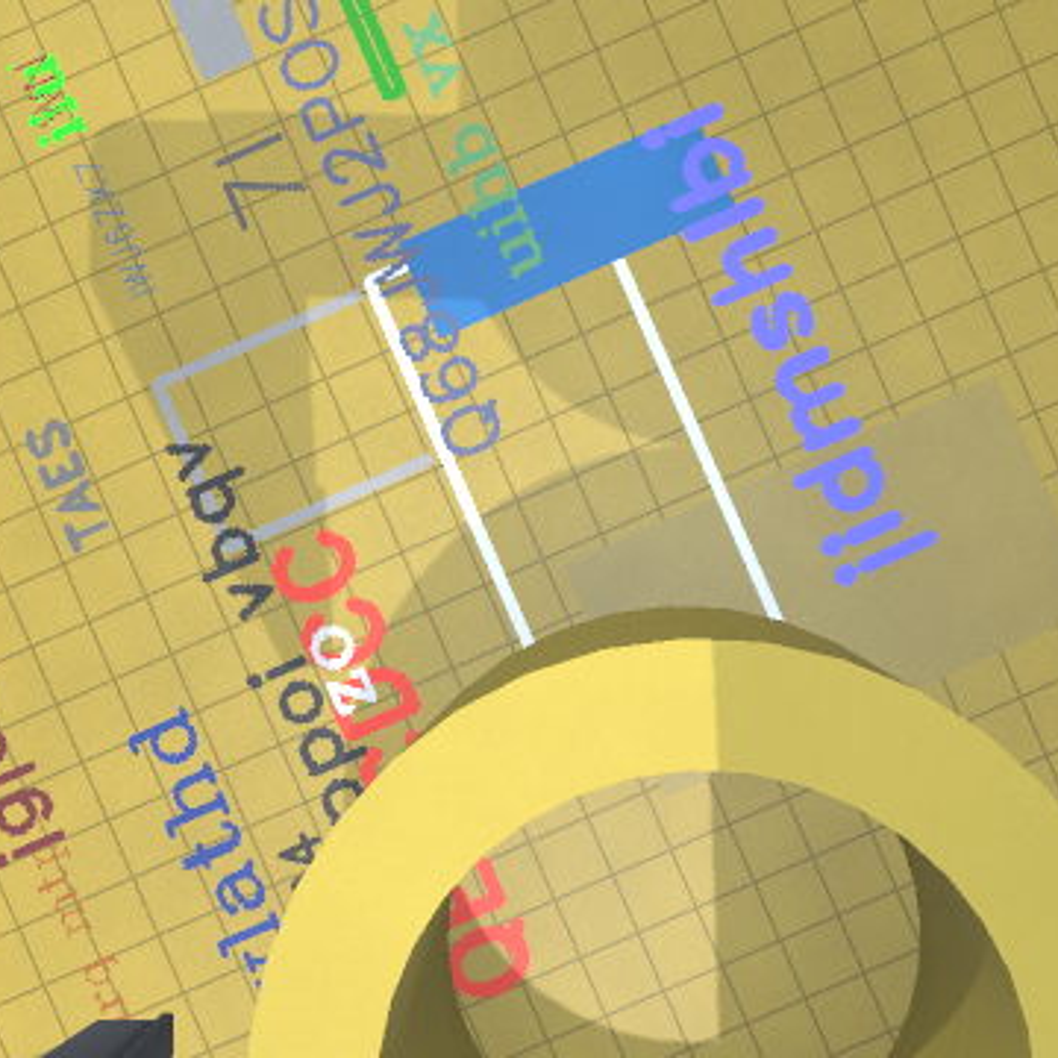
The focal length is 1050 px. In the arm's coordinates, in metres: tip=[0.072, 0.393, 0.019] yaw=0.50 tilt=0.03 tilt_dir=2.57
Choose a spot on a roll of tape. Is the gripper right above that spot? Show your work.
Roll of tape: pixel (718, 721)
Where the gripper would land: (668, 854)
Gap right in the image: about 0.004 m
Gap up in the image: about 0.031 m
Image right, in the arm's axes = (cos(yaw), sin(yaw)) = (cos(0.50), sin(0.50)) = (0.878, 0.479)
Image up, in the arm's axes = (-sin(yaw), cos(yaw)) = (-0.479, 0.878)
Move = gap right * image right + gap up * image up = 0.004 * (0.878, 0.479) + 0.031 * (-0.479, 0.878) = (-0.011, 0.029) m
Goal = tip + move = (0.072, 0.393) + (-0.011, 0.029) = (0.061, 0.422) m
Length of the move = sqrt((-0.011)^2 + 0.029^2) = 0.031 m
Lined up (within 0.02 m)? 0.031 >= 0.02, so no
